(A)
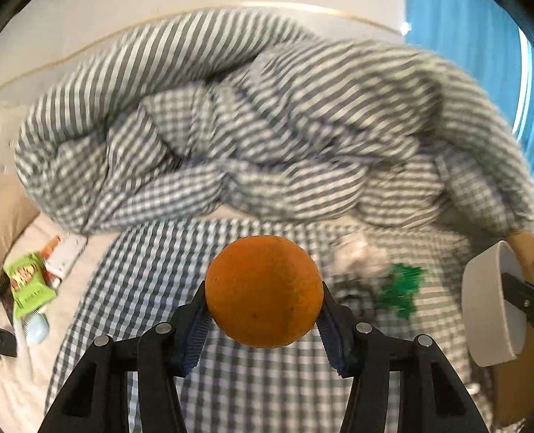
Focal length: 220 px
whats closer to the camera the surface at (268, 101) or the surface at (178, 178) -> surface at (268, 101)
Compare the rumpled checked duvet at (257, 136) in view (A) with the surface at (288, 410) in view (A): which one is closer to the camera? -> surface at (288, 410) in view (A)
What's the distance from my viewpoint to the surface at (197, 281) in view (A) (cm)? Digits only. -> 30
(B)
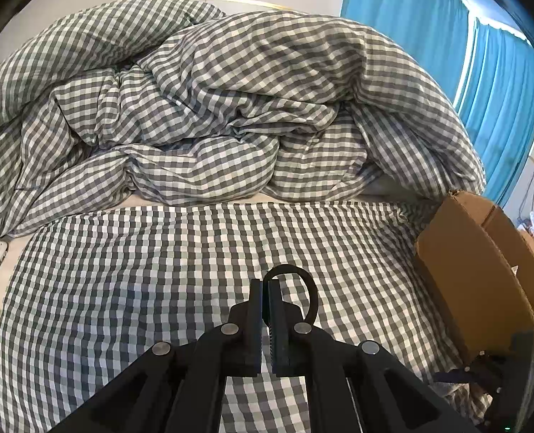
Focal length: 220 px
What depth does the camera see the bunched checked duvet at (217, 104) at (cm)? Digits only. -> 27
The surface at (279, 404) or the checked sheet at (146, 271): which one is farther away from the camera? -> checked sheet at (146, 271)
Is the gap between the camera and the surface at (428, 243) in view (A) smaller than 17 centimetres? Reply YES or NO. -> NO.
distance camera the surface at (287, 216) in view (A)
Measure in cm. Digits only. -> 37
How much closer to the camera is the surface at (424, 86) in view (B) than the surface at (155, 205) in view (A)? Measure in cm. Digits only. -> 12
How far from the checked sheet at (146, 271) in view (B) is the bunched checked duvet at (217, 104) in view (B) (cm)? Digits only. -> 24
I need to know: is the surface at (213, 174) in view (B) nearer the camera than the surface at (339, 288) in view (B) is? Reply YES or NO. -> NO.
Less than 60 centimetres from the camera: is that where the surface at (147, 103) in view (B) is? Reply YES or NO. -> YES.
